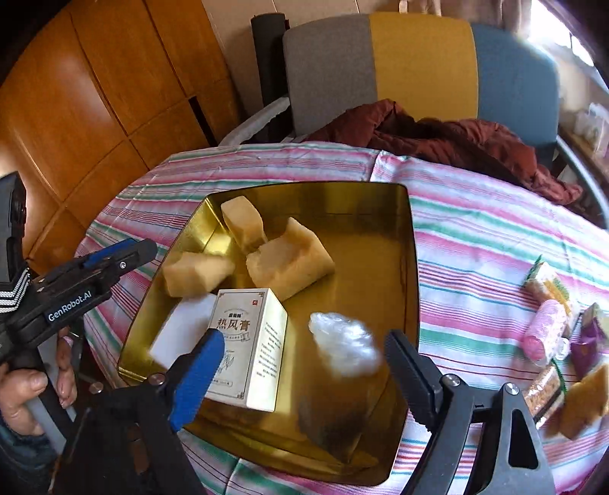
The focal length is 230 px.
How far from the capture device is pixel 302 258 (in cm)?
21.1

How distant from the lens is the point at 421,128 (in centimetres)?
40.6

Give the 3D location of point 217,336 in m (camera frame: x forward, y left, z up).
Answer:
(0.110, 0.044, -0.035)

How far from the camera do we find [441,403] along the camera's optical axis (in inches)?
2.40

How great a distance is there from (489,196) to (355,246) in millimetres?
244

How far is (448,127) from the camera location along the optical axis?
36.1 centimetres

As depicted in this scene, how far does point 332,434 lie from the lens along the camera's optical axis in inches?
6.30

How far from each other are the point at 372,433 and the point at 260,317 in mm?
137

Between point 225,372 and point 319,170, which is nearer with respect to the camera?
point 225,372

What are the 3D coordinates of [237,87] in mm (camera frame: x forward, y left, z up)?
(1082, 406, 1101)

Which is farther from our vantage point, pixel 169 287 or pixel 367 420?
pixel 169 287

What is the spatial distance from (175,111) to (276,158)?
33.82 inches

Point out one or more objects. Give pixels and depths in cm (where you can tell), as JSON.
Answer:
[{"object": "printed carton", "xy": [247, 343], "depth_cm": 16.3}, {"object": "pink roll", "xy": [548, 331]}, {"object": "clear-wrapped white ball", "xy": [346, 350]}, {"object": "gold tin", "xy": [305, 187], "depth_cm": 27.2}]

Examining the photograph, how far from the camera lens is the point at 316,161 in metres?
0.40

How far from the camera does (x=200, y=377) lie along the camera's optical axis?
0.280 feet

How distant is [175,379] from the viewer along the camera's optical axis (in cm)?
7.2

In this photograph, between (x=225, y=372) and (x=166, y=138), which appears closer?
(x=225, y=372)

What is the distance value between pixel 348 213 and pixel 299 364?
185 mm
